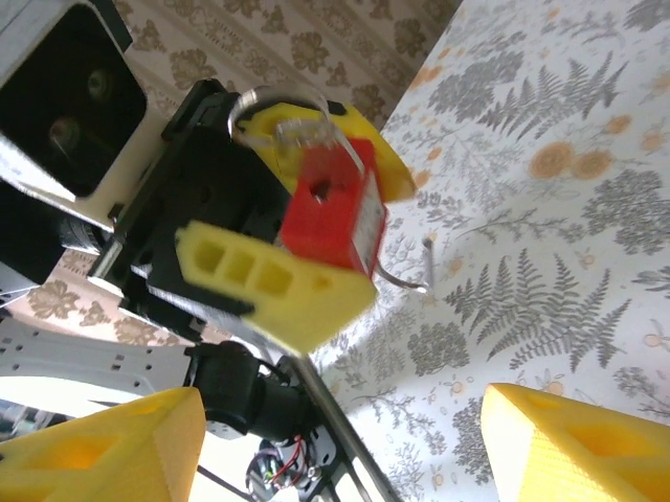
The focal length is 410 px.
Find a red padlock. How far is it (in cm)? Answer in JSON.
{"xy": [333, 225], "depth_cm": 11.6}
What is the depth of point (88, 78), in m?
0.112
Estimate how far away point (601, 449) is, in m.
0.073
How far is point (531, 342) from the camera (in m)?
0.309
